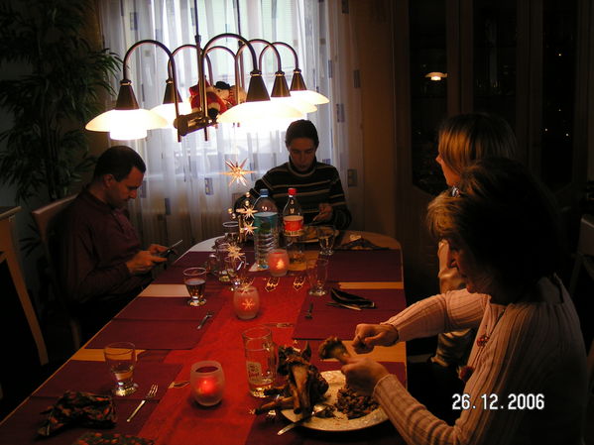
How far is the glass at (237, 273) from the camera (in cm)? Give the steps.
Endpoints: (228, 254), (234, 289)
Real size ≈ 12.9 cm
Apparent size = √((234 - 228)² + (289 - 254)²) = 36 px
Focal length ≈ 650 px
Depth = focal length · real size / apparent size = 650 · 12.9 / 36 = 232.9 cm
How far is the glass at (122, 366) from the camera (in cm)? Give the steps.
Endpoints: (117, 343), (131, 394)
Real size ≈ 14.3 cm
Apparent size = √((131 - 117)² + (394 - 343)²) = 53 px
Depth = focal length · real size / apparent size = 650 · 14.3 / 53 = 175.4 cm
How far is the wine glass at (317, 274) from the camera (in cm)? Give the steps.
Endpoints: (319, 256), (317, 297)
Real size ≈ 15.0 cm
Apparent size = √((319 - 317)² + (297 - 256)²) = 41 px
Depth = focal length · real size / apparent size = 650 · 15.0 / 41 = 237.8 cm
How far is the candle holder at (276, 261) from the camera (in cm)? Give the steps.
Endpoints: (278, 248), (278, 277)
Real size ≈ 11.6 cm
Apparent size = 277 - 248 = 29 px
Depth = focal length · real size / apparent size = 650 · 11.6 / 29 = 260.0 cm
